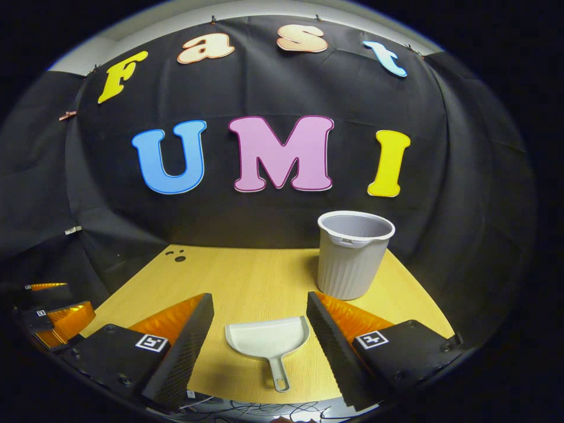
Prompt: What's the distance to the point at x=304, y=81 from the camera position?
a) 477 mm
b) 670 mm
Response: a)

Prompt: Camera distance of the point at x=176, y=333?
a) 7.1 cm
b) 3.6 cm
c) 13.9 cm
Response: a)

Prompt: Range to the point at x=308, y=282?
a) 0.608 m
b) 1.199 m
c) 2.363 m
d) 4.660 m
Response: a)

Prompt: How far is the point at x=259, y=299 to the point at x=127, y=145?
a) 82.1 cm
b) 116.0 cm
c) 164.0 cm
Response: a)

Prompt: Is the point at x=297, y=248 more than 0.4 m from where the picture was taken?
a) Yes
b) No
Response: a)

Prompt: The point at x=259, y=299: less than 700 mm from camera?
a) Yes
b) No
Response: a)

